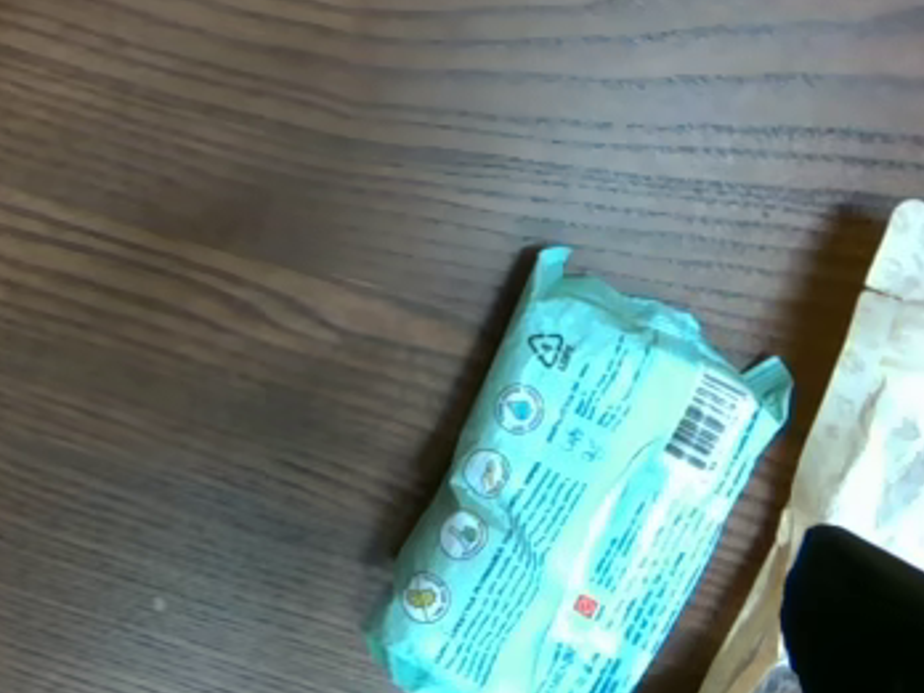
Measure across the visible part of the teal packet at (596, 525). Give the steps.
True span: about 7.1 cm
Edge pixels: (457, 455), (696, 575)
Apparent span = sqrt((696 - 457)^2 + (575 - 455)^2) = 267 px
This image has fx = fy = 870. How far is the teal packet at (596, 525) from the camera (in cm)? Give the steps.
Distance from the camera = focal length * true span / apparent span = 870 * 7.1 / 267 = 23.1 cm
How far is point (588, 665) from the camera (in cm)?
22.9
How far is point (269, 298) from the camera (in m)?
0.253
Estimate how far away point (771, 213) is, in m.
0.242
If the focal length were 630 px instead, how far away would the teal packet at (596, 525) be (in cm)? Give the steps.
Distance from the camera = focal length * true span / apparent span = 630 * 7.1 / 267 = 16.8 cm
